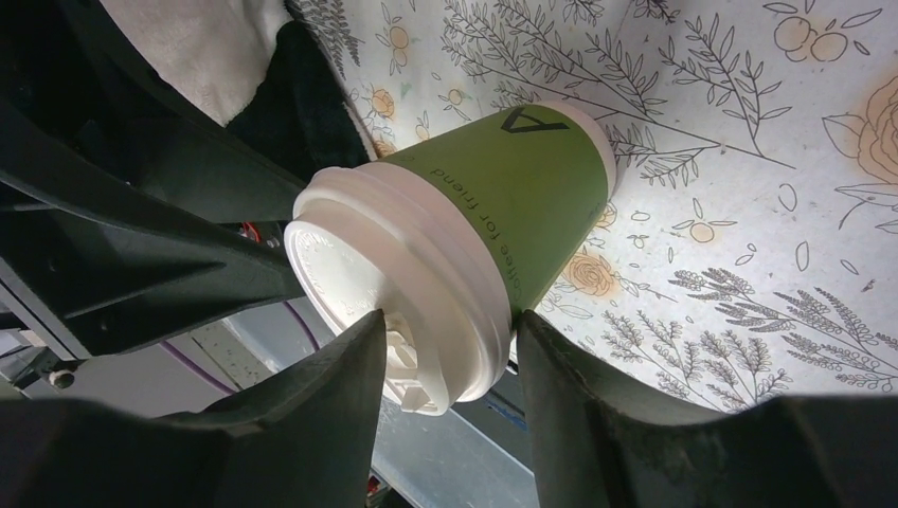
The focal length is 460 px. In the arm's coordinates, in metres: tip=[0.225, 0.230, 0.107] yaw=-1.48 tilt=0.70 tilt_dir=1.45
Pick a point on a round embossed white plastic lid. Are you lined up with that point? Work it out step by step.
Round embossed white plastic lid: pixel (388, 253)
Spot straight below the gripper: (450, 315)
Error right in the image ≈ -0.007 m
Error up in the image ≈ 0.034 m
Image right, in the arm's axes = (cos(yaw), sin(yaw)) = (cos(-1.48), sin(-1.48)) = (0.091, -0.996)
Image up, in the arm's axes = (-sin(yaw), cos(yaw)) = (0.996, 0.091)
Move = error right × image right + error up × image up = -0.007 × (0.091, -0.996) + 0.034 × (0.996, 0.091) = (0.033, 0.010) m
Target = tip + move = (0.225, 0.230) + (0.033, 0.010) = (0.258, 0.240) m
Distance to move = √(0.033² + 0.010²) = 0.034 m
Lined up (within 0.02 m)? 0.034 ≥ 0.02, so no
